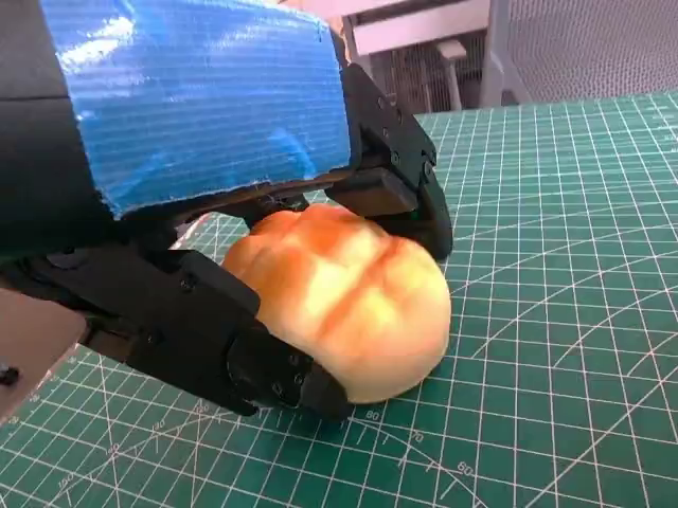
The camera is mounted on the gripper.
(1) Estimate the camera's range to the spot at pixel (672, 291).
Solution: 13.7 cm
